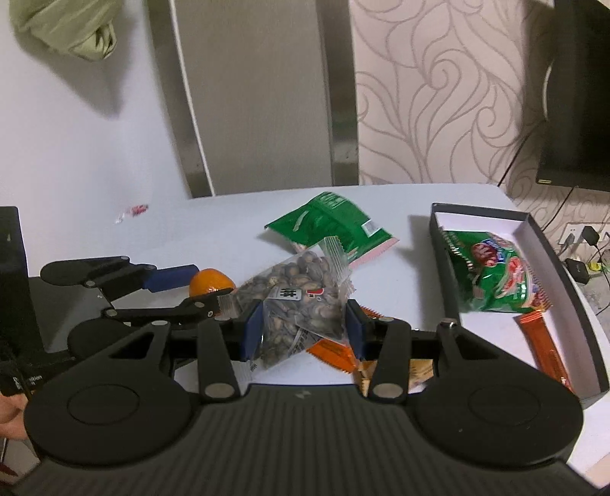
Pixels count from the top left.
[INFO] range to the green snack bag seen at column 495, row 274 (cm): 22.7
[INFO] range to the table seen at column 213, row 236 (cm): 43.1
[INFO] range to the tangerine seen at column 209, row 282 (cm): 22.2
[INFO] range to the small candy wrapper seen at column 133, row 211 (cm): 53.3
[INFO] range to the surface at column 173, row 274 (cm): 21.7
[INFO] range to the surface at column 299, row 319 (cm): 13.8
